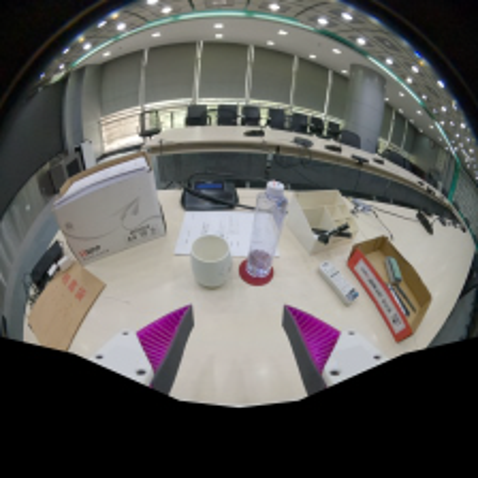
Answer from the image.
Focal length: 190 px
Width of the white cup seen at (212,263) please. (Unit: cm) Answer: about 8 centimetres
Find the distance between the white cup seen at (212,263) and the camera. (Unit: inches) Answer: about 14 inches
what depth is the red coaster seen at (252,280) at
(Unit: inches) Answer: about 18 inches
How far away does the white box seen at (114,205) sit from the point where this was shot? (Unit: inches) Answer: about 15 inches
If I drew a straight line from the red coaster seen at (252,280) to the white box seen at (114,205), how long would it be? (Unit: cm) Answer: about 40 centimetres
